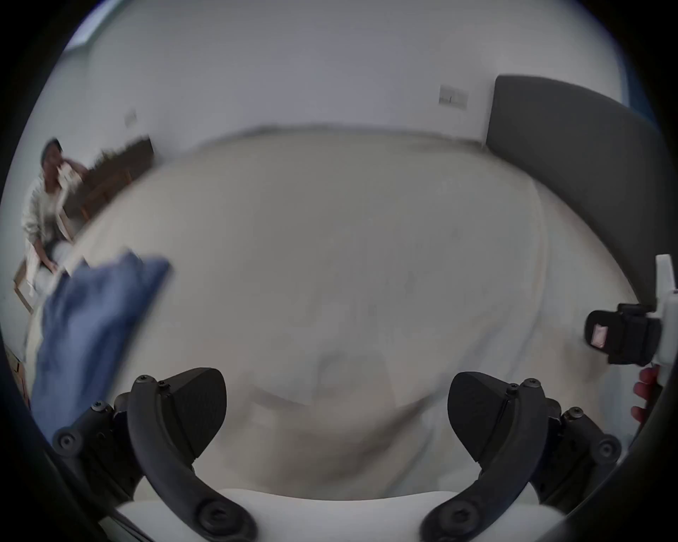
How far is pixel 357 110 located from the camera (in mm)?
849

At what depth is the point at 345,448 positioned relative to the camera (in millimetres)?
86

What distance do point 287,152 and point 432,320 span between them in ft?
1.47

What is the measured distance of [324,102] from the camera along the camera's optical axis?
0.81 metres

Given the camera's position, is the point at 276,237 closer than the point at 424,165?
Yes

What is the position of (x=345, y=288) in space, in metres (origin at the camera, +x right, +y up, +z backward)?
(0.005, -0.013, -0.156)

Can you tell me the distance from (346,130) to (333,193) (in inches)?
20.34

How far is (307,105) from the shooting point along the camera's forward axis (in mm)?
826

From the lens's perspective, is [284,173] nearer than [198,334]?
No

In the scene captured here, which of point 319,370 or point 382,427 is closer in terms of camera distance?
point 382,427

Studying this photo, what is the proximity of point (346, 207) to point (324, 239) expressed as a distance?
2.41 inches

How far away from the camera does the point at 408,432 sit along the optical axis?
0.292 feet

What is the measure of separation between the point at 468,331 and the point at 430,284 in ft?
0.16

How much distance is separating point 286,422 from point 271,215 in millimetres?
207

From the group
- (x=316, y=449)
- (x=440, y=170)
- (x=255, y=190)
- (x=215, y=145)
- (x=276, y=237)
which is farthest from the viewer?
(x=215, y=145)

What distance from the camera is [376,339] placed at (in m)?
0.13

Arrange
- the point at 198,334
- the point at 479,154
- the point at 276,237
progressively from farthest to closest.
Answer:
the point at 479,154 → the point at 276,237 → the point at 198,334

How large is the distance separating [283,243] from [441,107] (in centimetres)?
123.8

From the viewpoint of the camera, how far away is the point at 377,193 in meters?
0.25

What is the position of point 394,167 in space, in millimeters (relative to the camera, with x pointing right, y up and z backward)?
(99, 189, -323)

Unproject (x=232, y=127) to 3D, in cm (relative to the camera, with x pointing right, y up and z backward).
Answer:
(-63.0, 85.2, -87.7)

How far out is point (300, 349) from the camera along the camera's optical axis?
0.412 ft

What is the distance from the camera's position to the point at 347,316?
14.1cm
